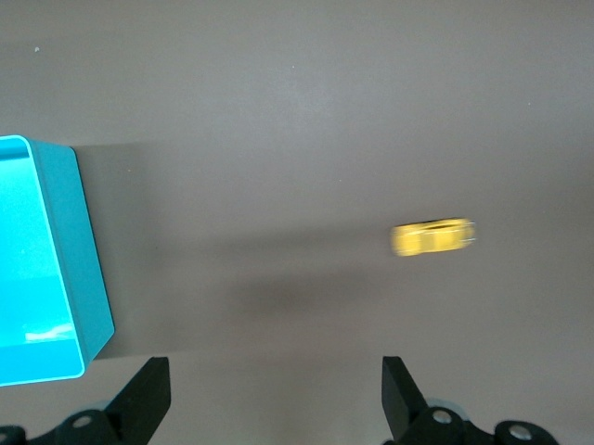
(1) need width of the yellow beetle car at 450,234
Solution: 4.8 centimeters.
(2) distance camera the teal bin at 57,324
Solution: 57.7 centimeters.
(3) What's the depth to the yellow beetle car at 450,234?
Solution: 53.8 centimeters.
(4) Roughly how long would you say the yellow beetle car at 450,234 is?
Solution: 12.6 centimeters.
